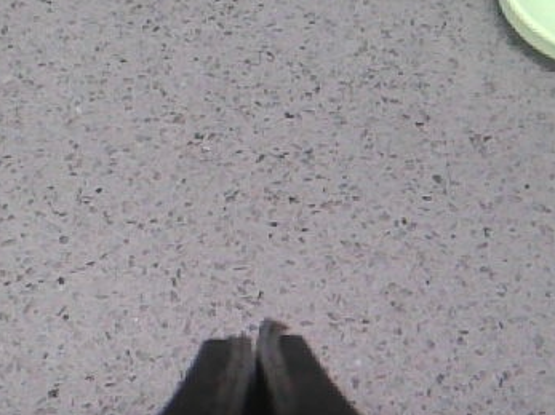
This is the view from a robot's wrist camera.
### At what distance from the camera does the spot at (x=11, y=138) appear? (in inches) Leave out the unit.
9.8

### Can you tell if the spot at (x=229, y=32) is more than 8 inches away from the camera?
yes

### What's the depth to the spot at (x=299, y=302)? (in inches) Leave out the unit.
9.0

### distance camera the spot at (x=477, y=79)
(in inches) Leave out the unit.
11.1

